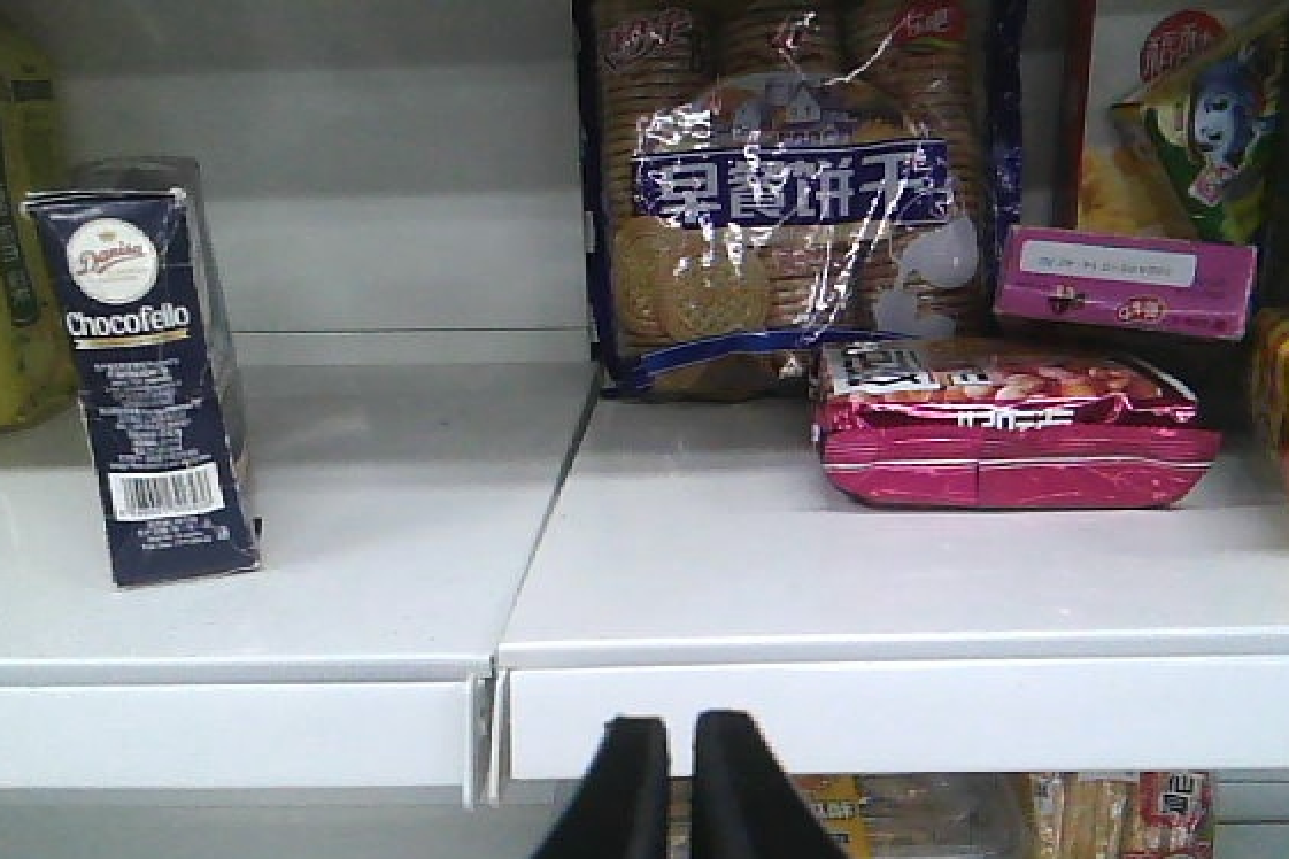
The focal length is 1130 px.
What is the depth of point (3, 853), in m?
0.730
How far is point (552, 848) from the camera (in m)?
0.088
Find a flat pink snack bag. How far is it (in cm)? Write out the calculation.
Position in the image: (1007, 423)
Edges: (814, 424), (1198, 424)
Span in the image = 1198 - 814 = 384 px
Real span: about 11.9 cm
Depth = focal length * real span / span in the image = 1130 * 11.9 / 384 = 35.0 cm
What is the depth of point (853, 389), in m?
0.378
